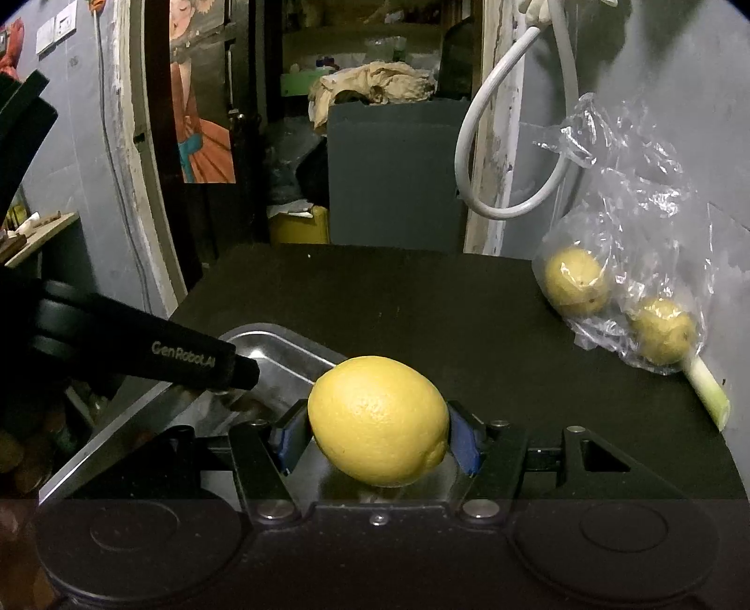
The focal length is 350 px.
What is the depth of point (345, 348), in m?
0.254
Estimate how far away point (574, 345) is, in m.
0.258
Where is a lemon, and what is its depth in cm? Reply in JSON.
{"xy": [378, 418], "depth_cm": 11.5}
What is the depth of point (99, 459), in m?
0.153
